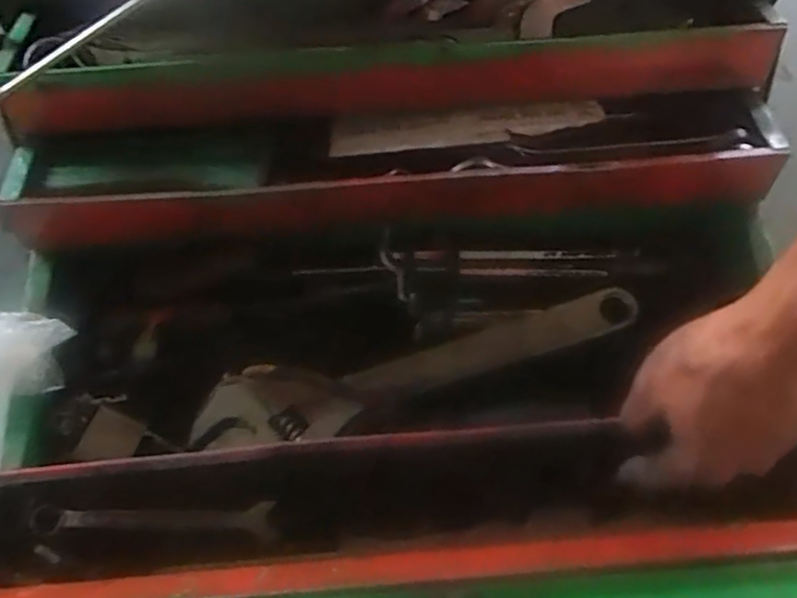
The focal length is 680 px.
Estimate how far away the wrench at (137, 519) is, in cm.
41.9
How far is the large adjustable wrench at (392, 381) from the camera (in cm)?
53.4
